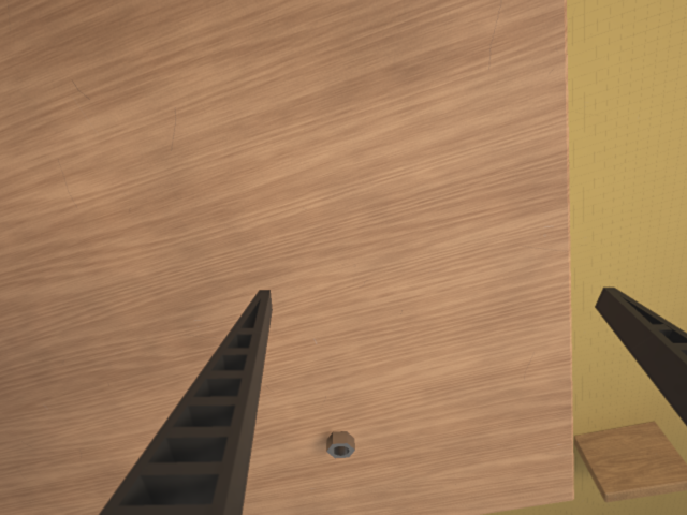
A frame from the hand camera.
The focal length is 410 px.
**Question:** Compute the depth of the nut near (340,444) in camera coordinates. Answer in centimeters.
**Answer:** Around 31 centimeters.

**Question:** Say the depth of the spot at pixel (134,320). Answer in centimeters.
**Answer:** Roughly 25 centimeters.

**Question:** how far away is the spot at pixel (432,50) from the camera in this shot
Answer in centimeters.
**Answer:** Maybe 17 centimeters.

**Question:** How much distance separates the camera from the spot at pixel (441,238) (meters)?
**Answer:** That's 0.22 meters.

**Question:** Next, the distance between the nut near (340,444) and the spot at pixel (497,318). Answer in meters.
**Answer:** Just about 0.15 meters.

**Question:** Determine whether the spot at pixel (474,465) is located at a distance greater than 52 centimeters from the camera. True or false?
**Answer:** False

